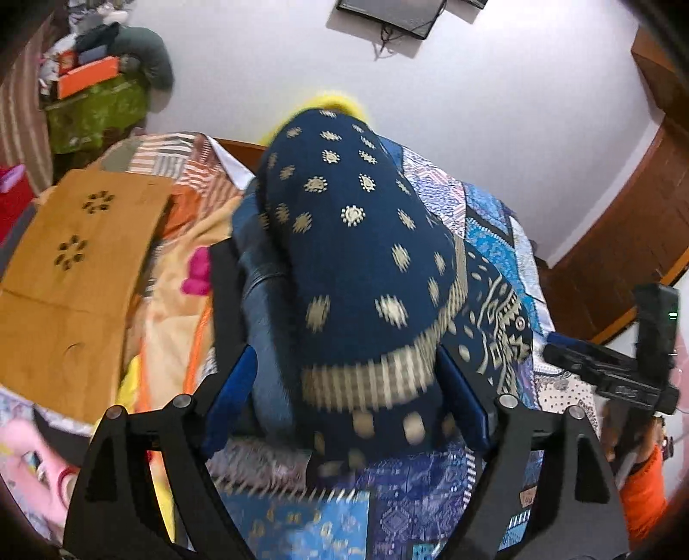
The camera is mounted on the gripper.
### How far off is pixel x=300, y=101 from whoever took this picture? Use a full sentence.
The distance from the camera to pixel x=300, y=101 comes out to 102.3 cm.

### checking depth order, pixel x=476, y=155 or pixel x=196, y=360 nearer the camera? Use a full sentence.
Of pixel x=476, y=155 and pixel x=196, y=360, nearest the camera position is pixel x=196, y=360.

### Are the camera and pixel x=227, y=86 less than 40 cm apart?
No

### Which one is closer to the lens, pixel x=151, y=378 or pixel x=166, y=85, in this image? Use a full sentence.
The nearer to the camera, of pixel x=151, y=378 and pixel x=166, y=85, is pixel x=151, y=378.

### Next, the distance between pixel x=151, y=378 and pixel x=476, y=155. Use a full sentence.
From pixel x=151, y=378 to pixel x=476, y=155 it is 159.9 cm.

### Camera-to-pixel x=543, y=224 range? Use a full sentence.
From the viewpoint of this photo, pixel x=543, y=224 is 159.2 cm away.

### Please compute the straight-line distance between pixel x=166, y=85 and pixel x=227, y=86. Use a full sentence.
A string stretched from pixel x=166, y=85 to pixel x=227, y=86 would measure 34.8 cm.

